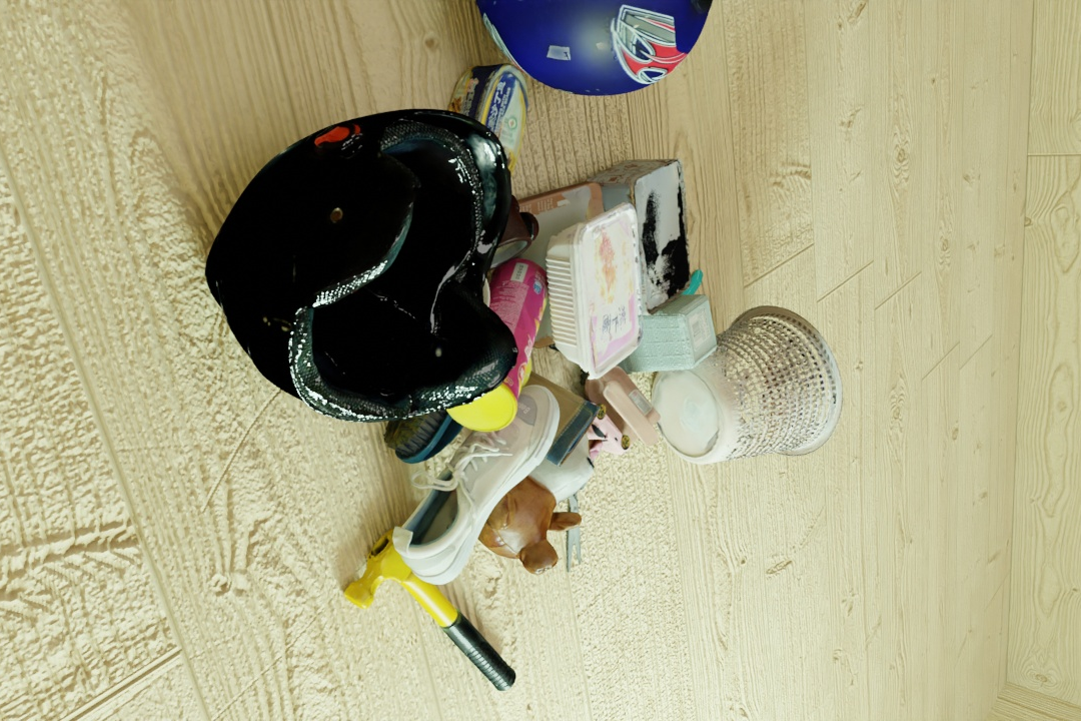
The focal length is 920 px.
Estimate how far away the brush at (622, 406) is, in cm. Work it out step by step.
Edge pixels: (588, 379), (653, 443)
Physical span parallel to the image plane ≈ 11.9 cm
Apparent span = √((653 − 588)² + (443 − 379)²) = 91 px
Distance = focal length × physical span ÷ apparent span = 920 × 11.9 ÷ 91 = 120.3 cm
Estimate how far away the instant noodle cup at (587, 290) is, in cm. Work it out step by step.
Edge pixels: (591, 219), (602, 377)
Physical span parallel to the image plane ≈ 17.6 cm
Apparent span = √((602 − 591)² + (377 − 219)²) = 158 px
Distance = focal length × physical span ÷ apparent span = 920 × 17.6 ÷ 158 = 102.5 cm
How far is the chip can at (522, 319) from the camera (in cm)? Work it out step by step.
Edge pixels: (531, 260), (474, 431)
Physical span parallel to the image plane ≈ 18.7 cm
Apparent span = √((531 − 474)² + (431 − 260)²) = 180 px
Distance = focal length × physical span ÷ apparent span = 920 × 18.7 ÷ 180 = 95.6 cm
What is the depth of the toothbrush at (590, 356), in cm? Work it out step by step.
Edge pixels: (554, 347), (636, 345)
Physical span parallel to the image plane ≈ 10.7 cm
Apparent span = √((636 − 554)² + (347 − 345)²) = 82 px
Distance = focal length × physical span ÷ apparent span = 920 × 10.7 ÷ 82 = 120.0 cm
